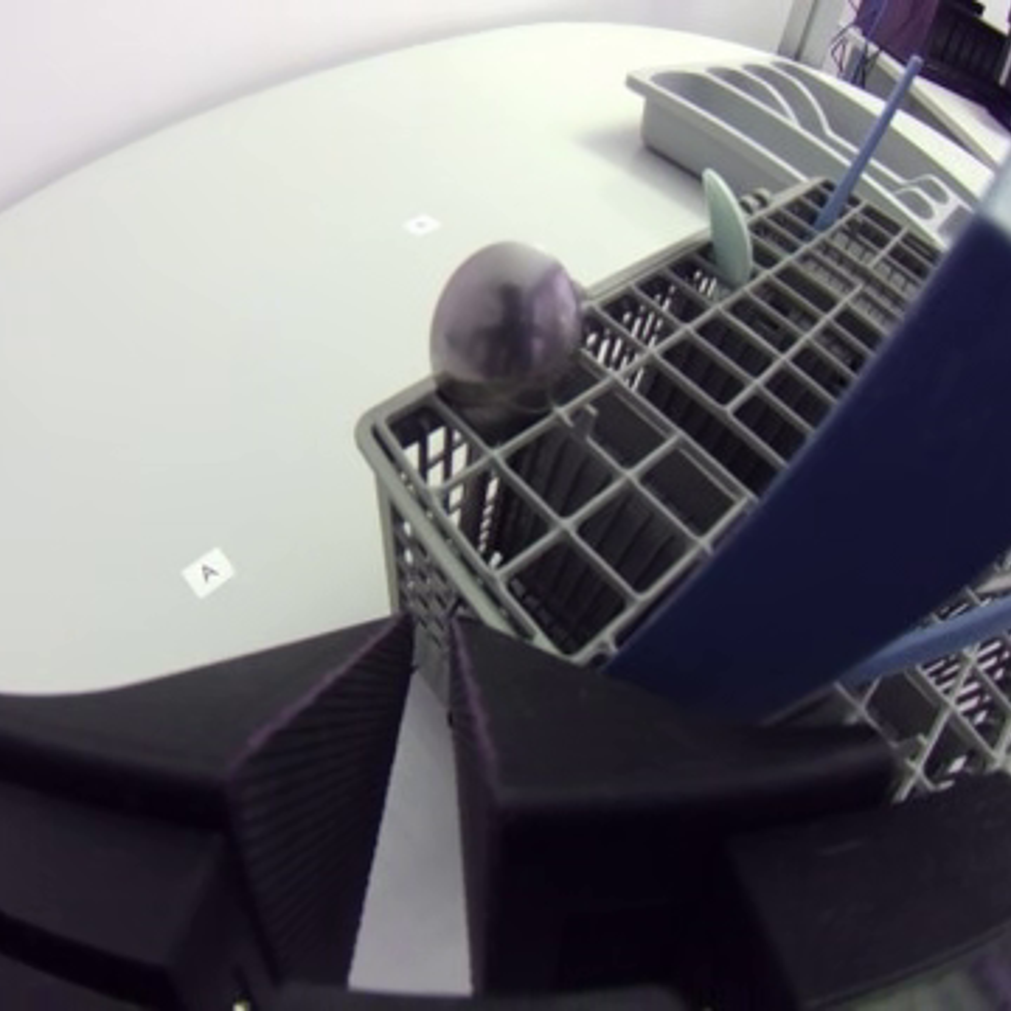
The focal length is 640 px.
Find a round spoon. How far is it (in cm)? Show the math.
Position in the image: (506, 310)
Endpoints: (441, 289), (565, 371)
Apparent size = sqrt((565 - 441)**2 + (371 - 289)**2) = 149 px
True size ~ 3.1 cm
Distance from the camera = focal length * true size / apparent size = 640 * 3.1 / 149 = 13.3 cm
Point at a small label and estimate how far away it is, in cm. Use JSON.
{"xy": [209, 571], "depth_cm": 22.5}
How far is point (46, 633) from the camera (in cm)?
20.1
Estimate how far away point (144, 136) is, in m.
0.434
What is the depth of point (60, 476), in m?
0.242
